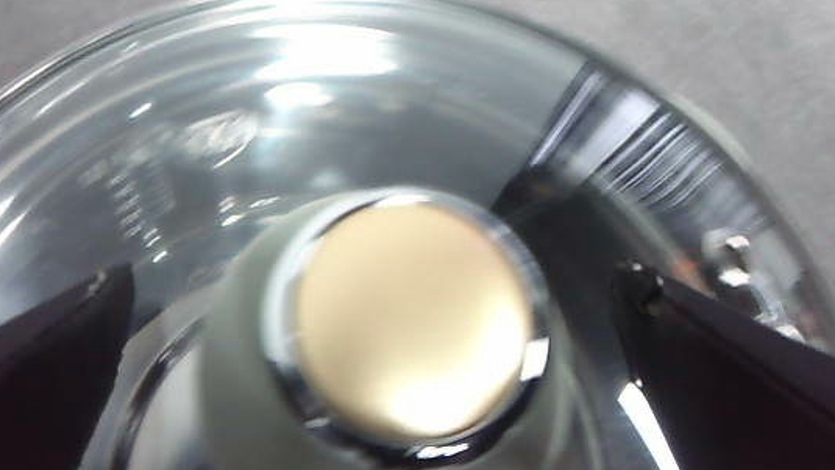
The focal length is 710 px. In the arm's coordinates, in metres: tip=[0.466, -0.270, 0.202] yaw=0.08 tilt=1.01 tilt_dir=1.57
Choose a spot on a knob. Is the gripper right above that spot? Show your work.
Knob: pixel (403, 330)
Where the gripper would land: (374, 282)
Error right in the picture: about 0.003 m
Error up in the picture: about -0.013 m
Picture right, in the arm's axes = (cos(yaw), sin(yaw)) = (cos(0.08), sin(0.08)) = (0.997, 0.080)
Picture up, in the arm's axes = (-sin(yaw), cos(yaw)) = (-0.080, 0.997)
Move = error right * picture right + error up * picture up = 0.003 * (0.997, 0.080) + (-0.013) * (-0.080, 0.997) = (0.004, -0.013) m
Goal = tip + move = (0.466, -0.270) + (0.004, -0.013) = (0.470, -0.283) m
Distance to move = sqrt(0.004^2 + (-0.013)^2) = 0.014 m
Lined up (within 0.02 m)? 0.014 < 0.02, so yes
